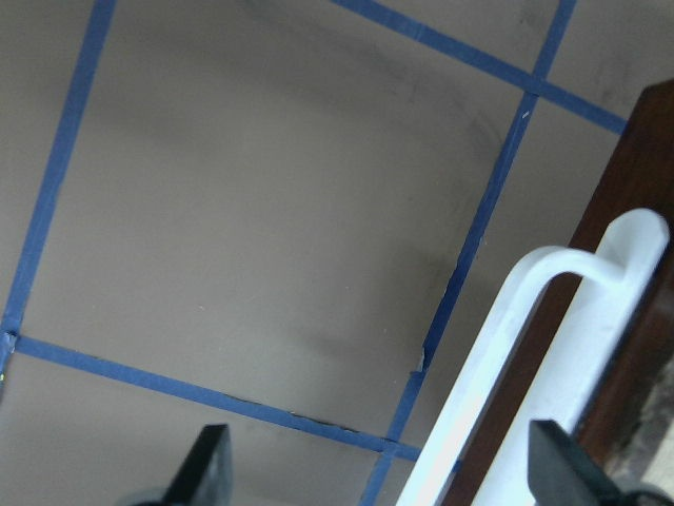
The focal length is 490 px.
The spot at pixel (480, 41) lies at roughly 28.3 centimetres from the camera.
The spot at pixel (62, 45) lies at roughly 24.5 centimetres from the camera.
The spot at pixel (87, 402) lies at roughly 28.1 centimetres from the camera.
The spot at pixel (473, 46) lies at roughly 28.3 centimetres from the camera.
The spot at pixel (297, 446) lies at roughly 31.0 centimetres from the camera.
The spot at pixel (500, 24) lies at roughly 28.3 centimetres from the camera.
